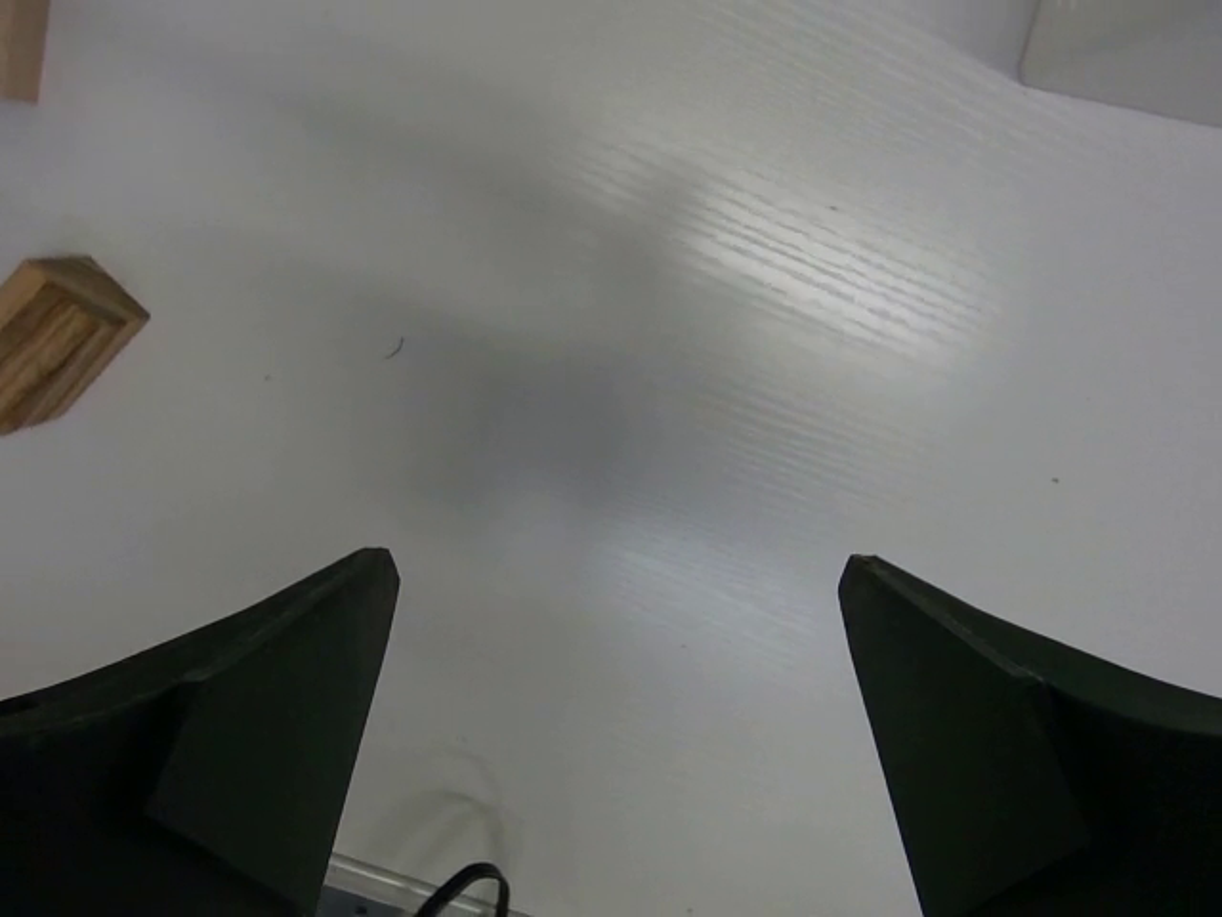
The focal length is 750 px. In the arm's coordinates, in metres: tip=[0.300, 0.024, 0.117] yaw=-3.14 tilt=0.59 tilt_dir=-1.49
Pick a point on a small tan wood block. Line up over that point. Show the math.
Small tan wood block: pixel (69, 319)
Spot straight below the gripper: (632, 427)
Gap right in the image ~ -0.186 m
Gap up in the image ~ 0.042 m
Image right, in the arm's axes = (cos(yaw), sin(yaw)) = (cos(-3.14), sin(-3.14)) = (-1.000, -0.002)
Image up, in the arm's axes = (-sin(yaw), cos(yaw)) = (0.002, -1.000)
Move = gap right * image right + gap up * image up = -0.186 * (-1.000, -0.002) + 0.042 * (0.002, -1.000) = (0.186, -0.042) m
Target = tip + move = (0.300, 0.024) + (0.186, -0.042) = (0.486, -0.018) m
Length of the move = sqrt(0.186**2 + (-0.042)**2) = 0.191 m
Lined up already (within 0.02 m)? 0.191 >= 0.02, so no
